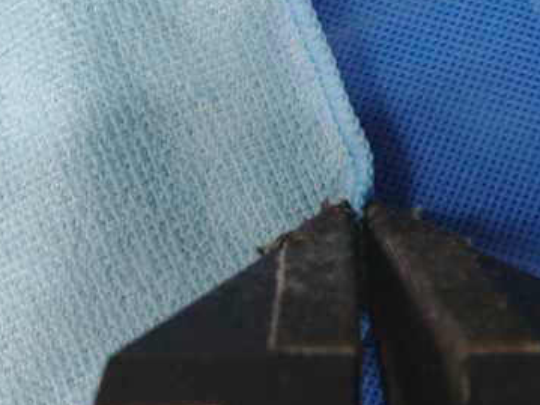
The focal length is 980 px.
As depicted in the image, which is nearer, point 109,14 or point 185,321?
point 185,321

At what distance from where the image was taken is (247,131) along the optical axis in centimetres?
16.9

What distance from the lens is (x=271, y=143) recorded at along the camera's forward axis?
0.169m

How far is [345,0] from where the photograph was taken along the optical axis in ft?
0.538

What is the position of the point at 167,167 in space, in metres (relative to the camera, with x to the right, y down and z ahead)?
(-0.018, -0.006, 0.169)

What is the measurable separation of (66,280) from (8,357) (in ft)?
0.053

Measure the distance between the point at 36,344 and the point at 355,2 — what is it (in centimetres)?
7.9

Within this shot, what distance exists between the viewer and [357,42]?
6.44 inches

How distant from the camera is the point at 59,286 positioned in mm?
167

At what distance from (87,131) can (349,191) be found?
0.152 ft

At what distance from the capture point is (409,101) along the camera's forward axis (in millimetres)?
160

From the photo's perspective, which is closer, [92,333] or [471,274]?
[471,274]

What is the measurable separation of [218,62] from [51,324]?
5.3cm

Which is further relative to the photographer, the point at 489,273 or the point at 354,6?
the point at 354,6

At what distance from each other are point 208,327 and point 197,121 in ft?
0.243

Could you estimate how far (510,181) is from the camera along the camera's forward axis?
0.516 ft

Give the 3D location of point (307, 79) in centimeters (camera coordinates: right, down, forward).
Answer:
(0.7, -2.1, 17.0)

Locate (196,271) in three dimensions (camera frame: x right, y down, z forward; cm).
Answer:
(-1.3, 1.2, 16.7)

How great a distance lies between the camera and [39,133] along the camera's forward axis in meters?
0.170

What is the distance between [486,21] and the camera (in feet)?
0.529

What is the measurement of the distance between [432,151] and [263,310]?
6.3cm
